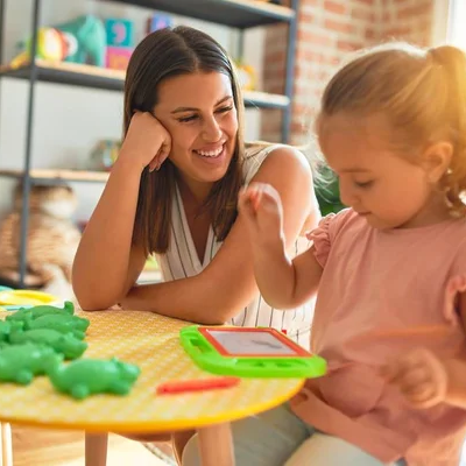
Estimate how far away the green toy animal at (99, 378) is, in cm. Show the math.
Endpoints: (49, 380), (139, 373)
Actual span: about 8.5 cm
Span in pixels = sqrt((139 - 49)^2 + (380 - 373)^2) = 90 px
Focal length: about 680 px
Distance from the camera = focal length * actual span / span in pixels = 680 * 8.5 / 90 = 64.2 cm
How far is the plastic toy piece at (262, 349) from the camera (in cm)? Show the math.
Endpoints: (185, 352), (323, 358)
Actual span: about 15.8 cm
Span in pixels = sqrt((323 - 185)^2 + (358 - 352)^2) = 138 px
Distance from the camera = focal length * actual span / span in pixels = 680 * 15.8 / 138 = 77.9 cm
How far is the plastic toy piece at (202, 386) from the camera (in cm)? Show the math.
Endpoints: (156, 388), (239, 381)
Actual span: about 8.3 cm
Span in pixels = sqrt((239 - 156)^2 + (388 - 381)^2) = 83 px
Distance from the camera = focal length * actual span / span in pixels = 680 * 8.3 / 83 = 68.0 cm
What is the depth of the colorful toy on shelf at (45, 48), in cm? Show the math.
Endpoints: (10, 61), (76, 52)
Actual span: about 26.3 cm
Span in pixels = sqrt((76 - 10)^2 + (61 - 52)^2) = 67 px
Distance from the camera = focal length * actual span / span in pixels = 680 * 26.3 / 67 = 266.9 cm
